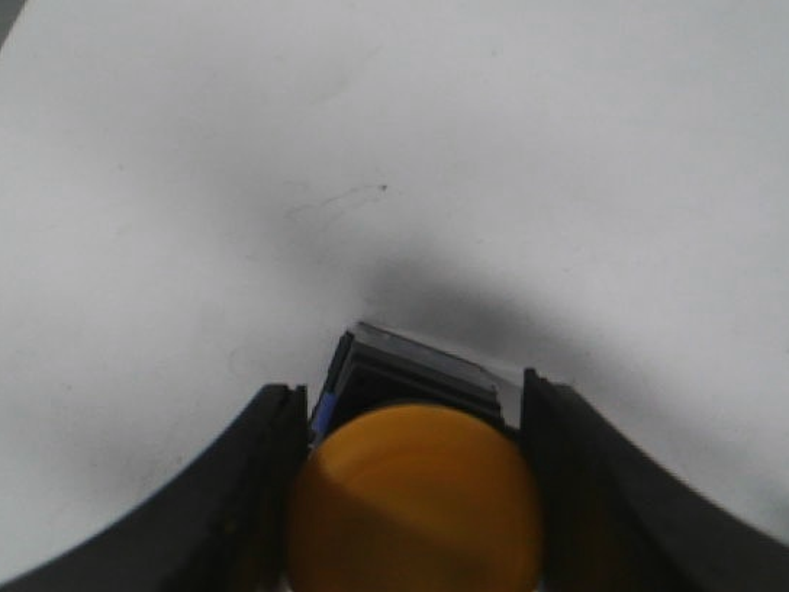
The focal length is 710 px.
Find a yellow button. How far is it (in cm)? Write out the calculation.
Location: (415, 525)
Endpoints: (287, 527), (540, 527)
Span in the image = 540 - 287 = 253 px
True span ≈ 3.7 cm
Distance = focal length × true span / span in the image = 710 × 3.7 / 253 = 10.4 cm
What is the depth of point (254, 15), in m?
0.166
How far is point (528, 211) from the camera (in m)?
0.174
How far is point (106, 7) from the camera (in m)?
0.164
